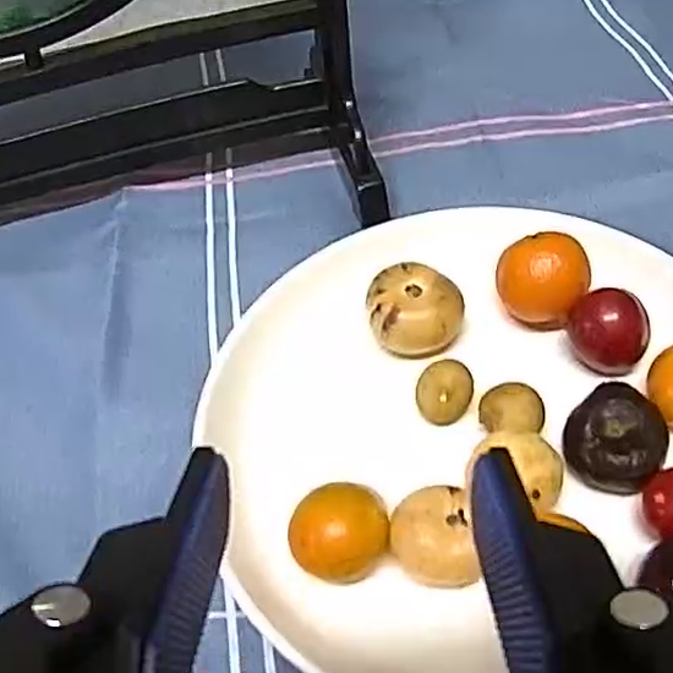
Operator: Which way, left or right, should you tell someone standing behind the camera and facing the same way to turn so the orange fruit located at 546,267 is straight ahead?
Robot: Right
Operator: Should the operator aim the camera further left or right to frame the small dark fruit located at 614,433 in the middle?
Robot: Right
Operator: A curtain is raised over the photo from its bottom edge. Which of the small dark fruit located at 614,433 or the orange fruit located at 546,267 gets covered first?
Robot: The small dark fruit
